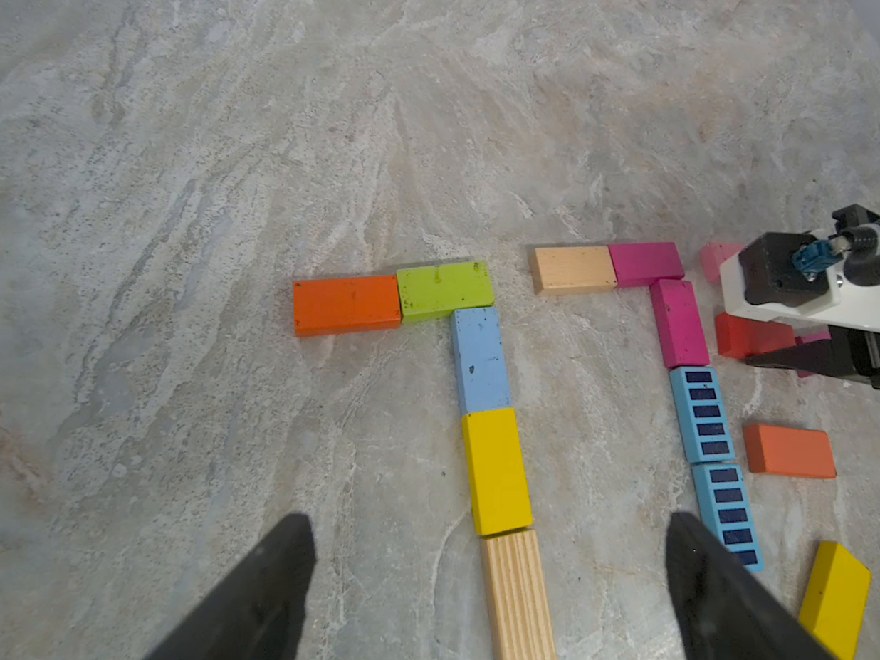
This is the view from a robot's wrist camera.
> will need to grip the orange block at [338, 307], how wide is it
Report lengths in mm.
Approximately 31 millimeters
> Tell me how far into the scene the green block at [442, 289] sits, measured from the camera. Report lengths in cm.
Approximately 30.6 centimeters
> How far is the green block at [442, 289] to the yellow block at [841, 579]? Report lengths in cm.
Approximately 30.6 centimeters
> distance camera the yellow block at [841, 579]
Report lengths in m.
Approximately 0.302 meters
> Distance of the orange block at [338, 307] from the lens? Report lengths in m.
Approximately 0.284 meters
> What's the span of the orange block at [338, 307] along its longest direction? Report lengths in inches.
Approximately 2.4 inches
